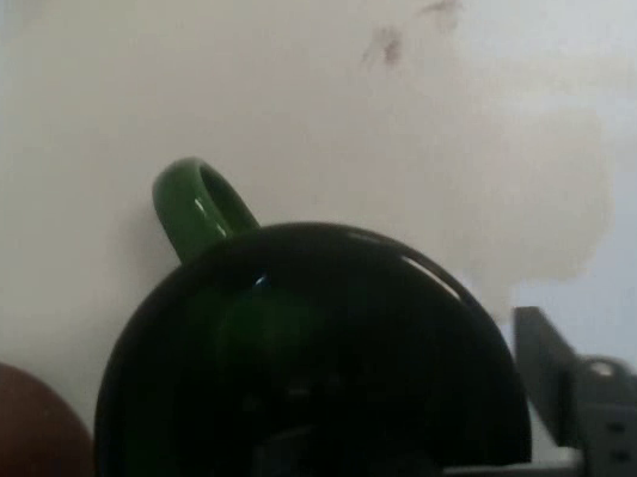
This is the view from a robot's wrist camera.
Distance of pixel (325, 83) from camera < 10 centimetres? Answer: No
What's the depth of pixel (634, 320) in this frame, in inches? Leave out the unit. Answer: 8.8
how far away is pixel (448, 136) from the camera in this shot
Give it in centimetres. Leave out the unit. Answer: 22.3
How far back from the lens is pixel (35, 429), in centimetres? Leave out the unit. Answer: 19.9
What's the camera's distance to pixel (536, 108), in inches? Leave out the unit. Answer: 8.7
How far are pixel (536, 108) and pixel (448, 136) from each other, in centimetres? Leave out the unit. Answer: 2.7
